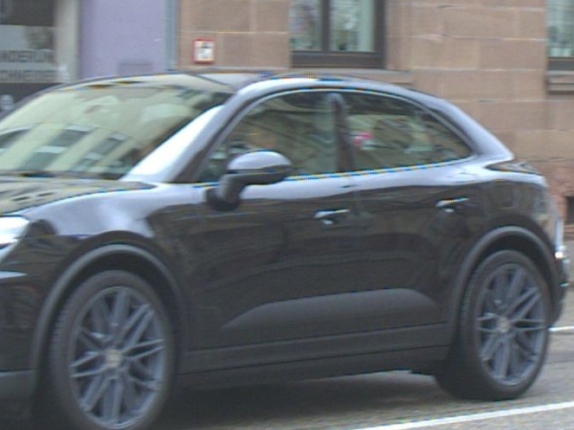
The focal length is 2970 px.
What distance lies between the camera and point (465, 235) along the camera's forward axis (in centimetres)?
1417

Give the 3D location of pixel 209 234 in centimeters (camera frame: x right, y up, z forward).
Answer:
(-34, -8, 1279)

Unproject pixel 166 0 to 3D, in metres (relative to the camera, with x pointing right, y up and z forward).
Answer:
(-1.00, 1.77, 24.57)

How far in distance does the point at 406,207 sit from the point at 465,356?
850mm

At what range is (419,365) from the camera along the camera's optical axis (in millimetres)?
14230

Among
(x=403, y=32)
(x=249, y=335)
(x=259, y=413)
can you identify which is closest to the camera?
(x=249, y=335)

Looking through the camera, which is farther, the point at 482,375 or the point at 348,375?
the point at 482,375

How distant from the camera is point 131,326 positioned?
12.5m

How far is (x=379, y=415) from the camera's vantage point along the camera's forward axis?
1443 centimetres

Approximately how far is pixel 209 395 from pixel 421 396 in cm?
241

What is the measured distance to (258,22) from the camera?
84.3ft

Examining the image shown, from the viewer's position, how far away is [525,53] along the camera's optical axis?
94.5 ft

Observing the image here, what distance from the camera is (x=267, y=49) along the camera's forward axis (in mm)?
25763

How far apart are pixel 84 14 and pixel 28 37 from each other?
1210 millimetres

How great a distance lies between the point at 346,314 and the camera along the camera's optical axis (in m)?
13.6

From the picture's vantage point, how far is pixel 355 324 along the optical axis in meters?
13.8

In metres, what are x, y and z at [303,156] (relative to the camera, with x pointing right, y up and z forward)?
(0.08, 0.28, 14.07)

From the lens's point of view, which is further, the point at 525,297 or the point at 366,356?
the point at 525,297

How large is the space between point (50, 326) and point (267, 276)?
56.3 inches

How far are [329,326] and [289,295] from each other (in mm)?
295

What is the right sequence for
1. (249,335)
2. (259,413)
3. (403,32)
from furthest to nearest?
(403,32)
(259,413)
(249,335)

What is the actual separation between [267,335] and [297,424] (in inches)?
30.4
